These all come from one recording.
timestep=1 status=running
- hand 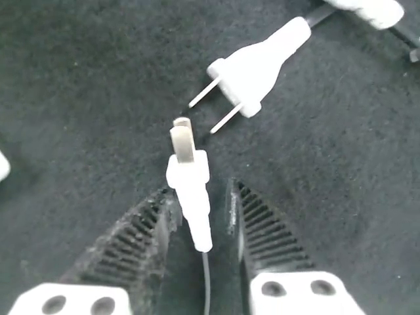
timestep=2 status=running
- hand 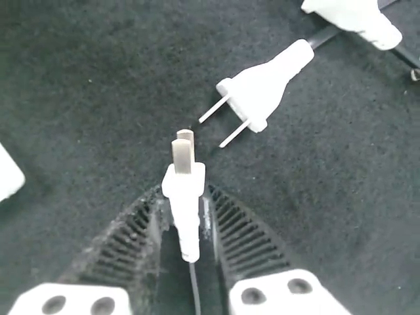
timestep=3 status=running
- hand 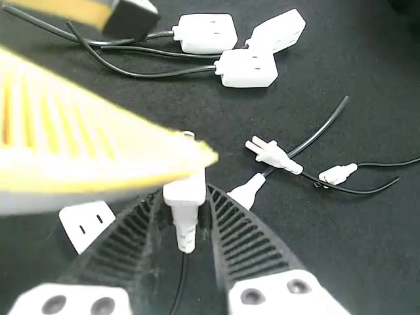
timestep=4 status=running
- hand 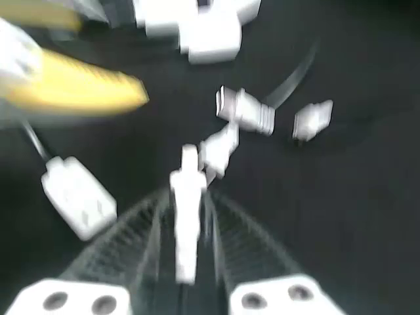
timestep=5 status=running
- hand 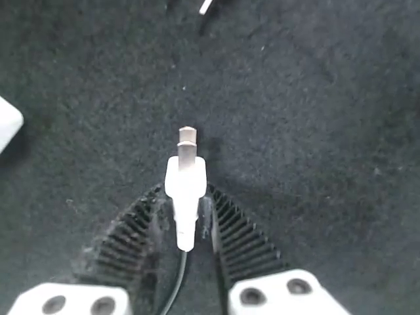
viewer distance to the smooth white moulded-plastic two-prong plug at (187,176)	10.5 cm
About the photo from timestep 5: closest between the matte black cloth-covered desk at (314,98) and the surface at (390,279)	the matte black cloth-covered desk at (314,98)
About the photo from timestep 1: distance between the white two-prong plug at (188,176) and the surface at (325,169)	6.6 cm
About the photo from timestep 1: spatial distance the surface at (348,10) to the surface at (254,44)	4.4 cm
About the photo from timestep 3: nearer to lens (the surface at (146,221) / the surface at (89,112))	the surface at (89,112)
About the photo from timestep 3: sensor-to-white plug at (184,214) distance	11.5 cm
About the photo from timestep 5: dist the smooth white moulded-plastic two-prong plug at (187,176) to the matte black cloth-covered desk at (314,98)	5.5 cm
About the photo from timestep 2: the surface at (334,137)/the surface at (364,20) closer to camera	the surface at (364,20)
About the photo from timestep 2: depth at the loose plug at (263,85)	11.2 cm
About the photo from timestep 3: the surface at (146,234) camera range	9.7 cm
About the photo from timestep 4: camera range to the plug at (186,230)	11.9 cm
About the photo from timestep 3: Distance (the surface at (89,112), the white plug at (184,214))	6.6 cm
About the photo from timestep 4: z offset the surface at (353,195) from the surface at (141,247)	18.7 cm
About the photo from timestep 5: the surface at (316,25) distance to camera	10.1 cm
